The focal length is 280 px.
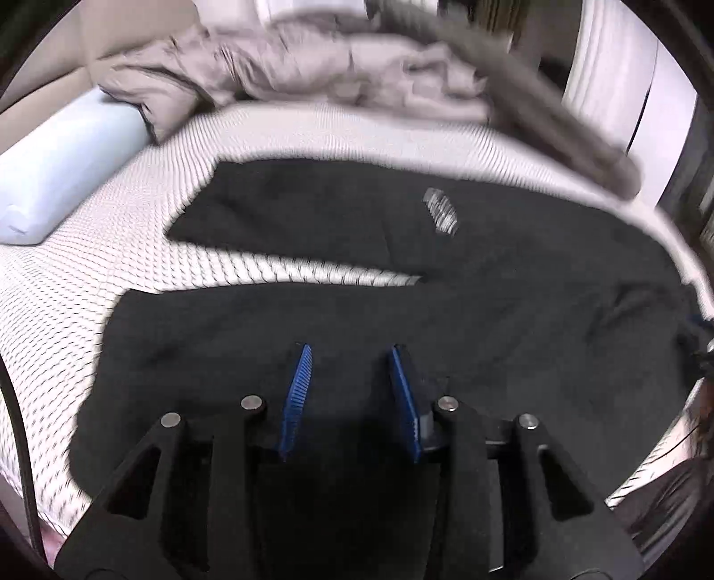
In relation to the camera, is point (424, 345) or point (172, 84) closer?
point (424, 345)

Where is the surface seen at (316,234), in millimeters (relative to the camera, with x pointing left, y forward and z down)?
(32, 249, -44)

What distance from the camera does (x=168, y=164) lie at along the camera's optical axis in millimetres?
366

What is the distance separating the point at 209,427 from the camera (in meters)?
0.071

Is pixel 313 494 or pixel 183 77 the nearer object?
pixel 313 494

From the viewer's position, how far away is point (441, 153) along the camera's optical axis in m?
0.469

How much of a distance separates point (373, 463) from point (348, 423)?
2.6 centimetres

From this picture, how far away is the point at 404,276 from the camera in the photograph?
0.689 feet

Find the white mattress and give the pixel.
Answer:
(89,277)

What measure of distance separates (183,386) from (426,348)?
0.152 meters

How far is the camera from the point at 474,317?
0.615ft

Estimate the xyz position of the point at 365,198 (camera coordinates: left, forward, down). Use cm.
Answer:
(-1.5, 29.4, -9.3)

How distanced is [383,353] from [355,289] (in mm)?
54

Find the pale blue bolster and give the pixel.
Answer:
(58, 178)

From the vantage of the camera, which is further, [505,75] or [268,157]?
[505,75]

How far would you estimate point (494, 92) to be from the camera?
1.800ft

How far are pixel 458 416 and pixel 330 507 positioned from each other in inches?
3.27

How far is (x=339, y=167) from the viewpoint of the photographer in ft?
1.117

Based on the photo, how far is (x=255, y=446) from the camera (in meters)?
0.067
